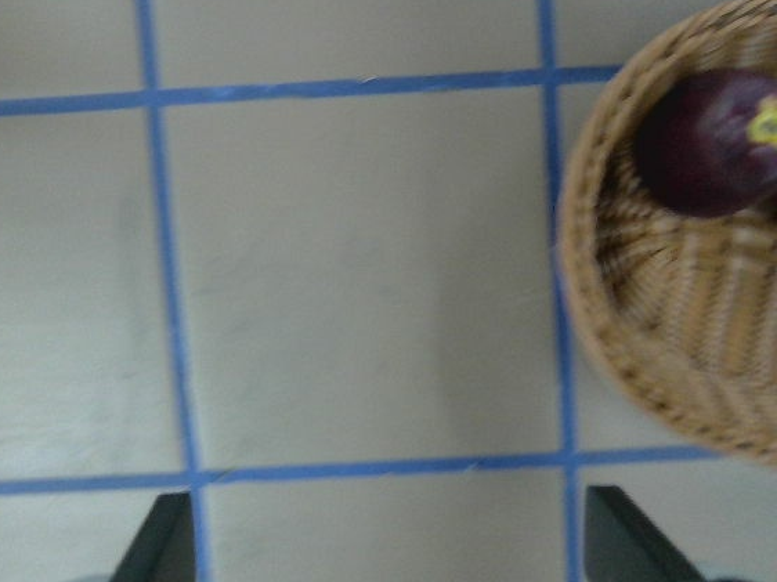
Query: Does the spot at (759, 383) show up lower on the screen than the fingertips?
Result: No
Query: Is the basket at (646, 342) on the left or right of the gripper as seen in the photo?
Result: Right
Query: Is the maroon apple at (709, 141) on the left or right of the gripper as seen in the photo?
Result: Right
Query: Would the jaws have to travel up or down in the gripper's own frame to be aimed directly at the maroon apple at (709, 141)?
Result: Up
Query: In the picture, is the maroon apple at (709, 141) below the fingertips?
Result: No
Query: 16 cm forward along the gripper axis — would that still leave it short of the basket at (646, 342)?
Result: Yes
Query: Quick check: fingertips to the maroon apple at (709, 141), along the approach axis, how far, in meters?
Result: 0.183 m
